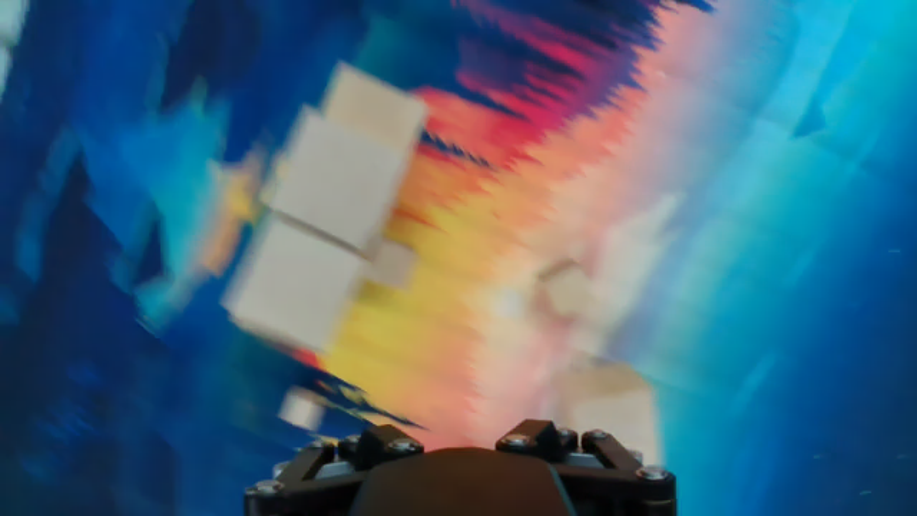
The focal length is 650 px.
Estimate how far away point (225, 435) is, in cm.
49.4
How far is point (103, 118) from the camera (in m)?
0.446
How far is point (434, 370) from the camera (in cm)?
50.1
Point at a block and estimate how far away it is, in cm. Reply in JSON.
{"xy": [297, 277], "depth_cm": 35.8}
